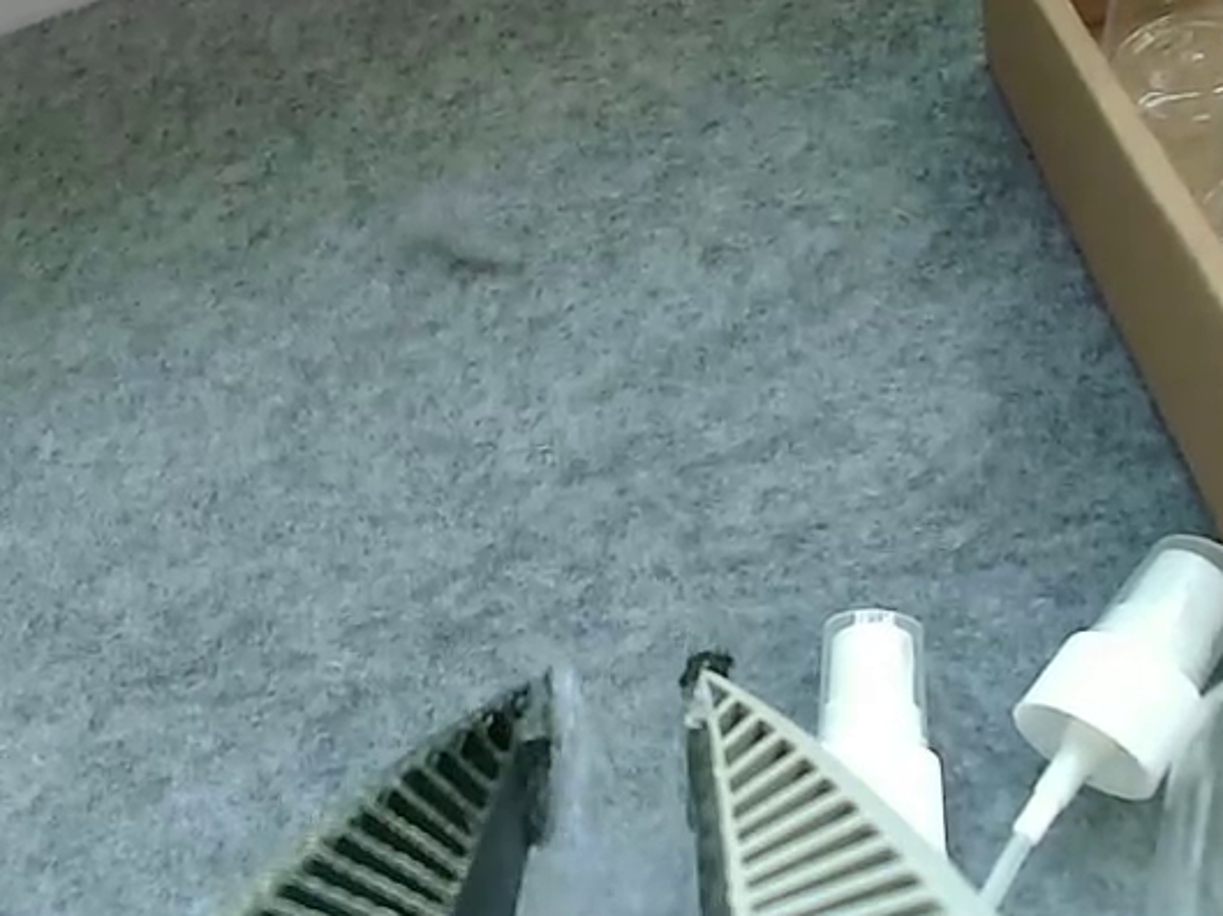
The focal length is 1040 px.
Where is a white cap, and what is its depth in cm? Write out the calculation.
Pixel: (1108, 711)
Opposite edges: (1026, 838), (1221, 546)
Span in pixels = sqrt((1221 - 1026)**2 + (838 - 546)**2) = 351 px
Physical span ~ 5.8 cm
Depth = focal length * physical span / span in pixels = 1040 * 5.8 / 351 = 17.2 cm
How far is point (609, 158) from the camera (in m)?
0.278
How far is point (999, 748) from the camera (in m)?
0.182
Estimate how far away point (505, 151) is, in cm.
29.1
